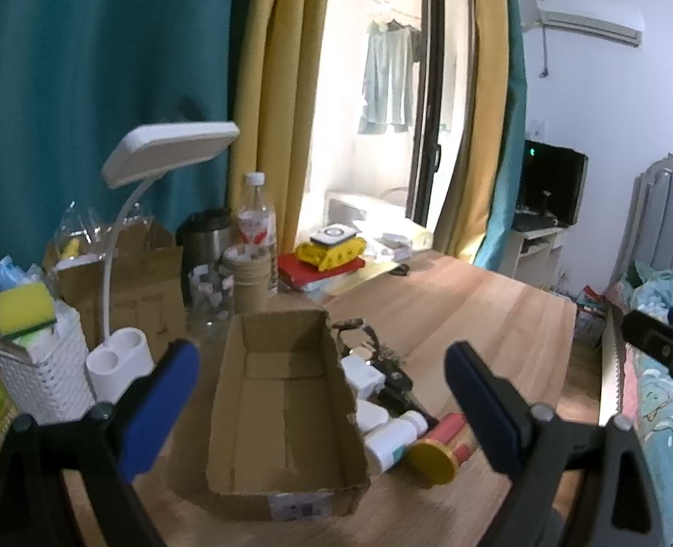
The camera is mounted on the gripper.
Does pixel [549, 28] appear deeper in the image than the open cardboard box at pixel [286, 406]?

Yes.

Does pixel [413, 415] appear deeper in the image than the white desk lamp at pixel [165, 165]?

Yes.

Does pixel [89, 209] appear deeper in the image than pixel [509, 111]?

No.

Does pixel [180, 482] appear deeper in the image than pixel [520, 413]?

Yes.

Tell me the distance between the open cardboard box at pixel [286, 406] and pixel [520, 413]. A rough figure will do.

32 cm.

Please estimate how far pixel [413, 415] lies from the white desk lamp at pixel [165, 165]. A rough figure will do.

33 cm.

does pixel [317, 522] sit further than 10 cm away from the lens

Yes.

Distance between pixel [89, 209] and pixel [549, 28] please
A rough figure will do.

269 cm.

